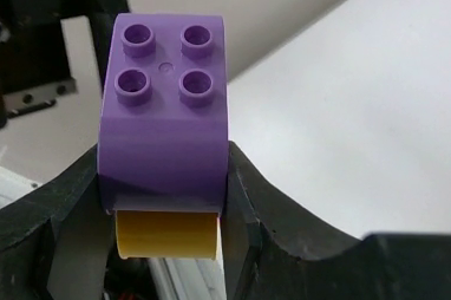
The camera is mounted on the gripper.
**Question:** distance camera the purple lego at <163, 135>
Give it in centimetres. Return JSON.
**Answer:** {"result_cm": 11.2}

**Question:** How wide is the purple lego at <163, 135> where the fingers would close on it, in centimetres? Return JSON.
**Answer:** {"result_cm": 3.0}

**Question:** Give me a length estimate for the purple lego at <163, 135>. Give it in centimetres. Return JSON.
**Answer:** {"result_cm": 5.4}

